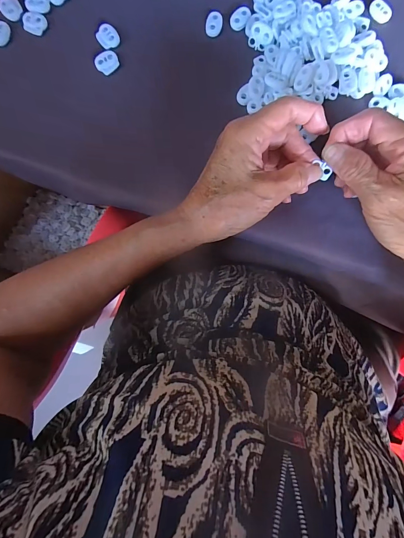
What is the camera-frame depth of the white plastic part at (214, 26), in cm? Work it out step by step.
Edges: (214, 11), (213, 38)
Physical size parallel to the image plane ≈ 2.6 cm
Size in pixels = sqrt((214 - 213)^2 + (38 - 11)^2) = 27 px
Focal length ≈ 290 px
Distance = focal length * physical size / size in pixels = 290 * 2.6 / 27 = 27.9 cm
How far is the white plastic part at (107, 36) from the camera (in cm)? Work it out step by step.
Edges: (107, 23), (107, 49)
Physical size parallel to the image plane ≈ 2.6 cm
Size in pixels = 49 - 23 = 26 px
Distance = focal length * physical size / size in pixels = 290 * 2.6 / 26 = 29.0 cm
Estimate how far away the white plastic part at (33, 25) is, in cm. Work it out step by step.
Edges: (22, 23), (47, 23)
Physical size parallel to the image plane ≈ 2.5 cm
Size in pixels = 47 - 22 = 25 px
Distance = focal length * physical size / size in pixels = 290 * 2.5 / 25 = 29.0 cm
